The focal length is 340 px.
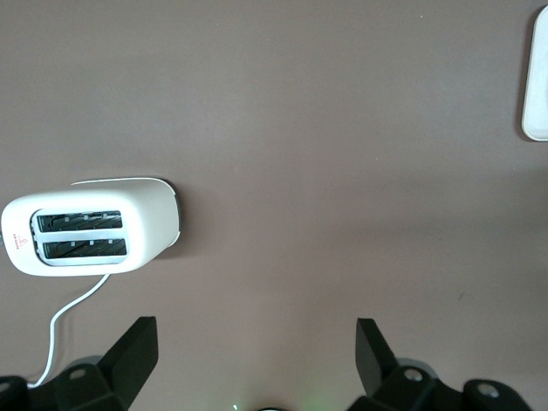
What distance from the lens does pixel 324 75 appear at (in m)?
0.59

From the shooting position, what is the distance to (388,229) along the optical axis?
63.1 cm

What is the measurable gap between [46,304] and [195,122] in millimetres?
493

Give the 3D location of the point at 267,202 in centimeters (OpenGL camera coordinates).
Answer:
(-1.2, 0.5, -63.5)

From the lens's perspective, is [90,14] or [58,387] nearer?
[58,387]

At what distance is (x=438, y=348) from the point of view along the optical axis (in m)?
0.67

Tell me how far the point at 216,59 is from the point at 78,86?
0.26 m

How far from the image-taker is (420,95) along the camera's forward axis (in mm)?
585

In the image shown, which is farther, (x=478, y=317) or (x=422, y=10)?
(x=478, y=317)

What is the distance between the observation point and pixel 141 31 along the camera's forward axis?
0.59 meters

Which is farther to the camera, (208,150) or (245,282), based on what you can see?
(245,282)

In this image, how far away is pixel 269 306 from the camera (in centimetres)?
67.2

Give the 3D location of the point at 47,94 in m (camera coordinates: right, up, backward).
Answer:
(-0.414, 0.203, -0.620)

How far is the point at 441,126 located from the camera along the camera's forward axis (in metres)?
0.59

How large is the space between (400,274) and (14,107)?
2.586 feet

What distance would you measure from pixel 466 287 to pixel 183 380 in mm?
608

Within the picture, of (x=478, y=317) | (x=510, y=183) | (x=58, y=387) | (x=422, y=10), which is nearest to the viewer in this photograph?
(x=58, y=387)

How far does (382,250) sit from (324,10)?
1.429ft

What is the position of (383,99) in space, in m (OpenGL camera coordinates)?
(0.191, 0.186, -0.590)

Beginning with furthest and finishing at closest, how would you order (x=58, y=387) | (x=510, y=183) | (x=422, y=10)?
(x=510, y=183) > (x=422, y=10) > (x=58, y=387)

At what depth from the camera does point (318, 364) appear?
0.69 metres

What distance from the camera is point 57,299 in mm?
695

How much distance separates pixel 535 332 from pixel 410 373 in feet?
2.46
